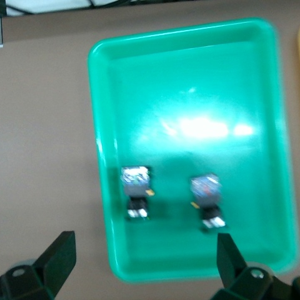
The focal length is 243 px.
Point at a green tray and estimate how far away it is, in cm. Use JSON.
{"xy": [188, 69], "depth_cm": 34.4}
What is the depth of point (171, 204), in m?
0.352
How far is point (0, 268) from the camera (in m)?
0.373
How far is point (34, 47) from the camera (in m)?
0.363
